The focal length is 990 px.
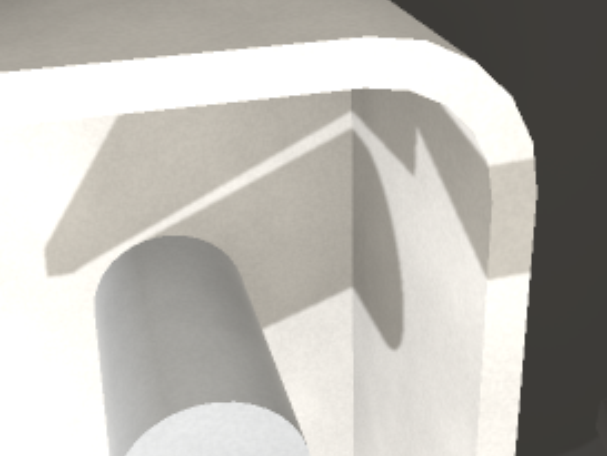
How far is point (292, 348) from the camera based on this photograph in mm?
212

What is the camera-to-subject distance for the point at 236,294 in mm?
181

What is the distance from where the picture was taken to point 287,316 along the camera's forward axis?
8.18 inches

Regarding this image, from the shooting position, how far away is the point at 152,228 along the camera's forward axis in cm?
19.2

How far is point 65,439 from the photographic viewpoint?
0.681 feet

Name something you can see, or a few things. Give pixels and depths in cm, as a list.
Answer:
- cylinder (194, 405): 14.4 cm

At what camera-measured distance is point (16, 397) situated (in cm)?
20.0

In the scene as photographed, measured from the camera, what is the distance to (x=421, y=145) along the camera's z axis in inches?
6.07

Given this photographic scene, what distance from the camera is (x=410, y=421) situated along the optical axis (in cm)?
18.0
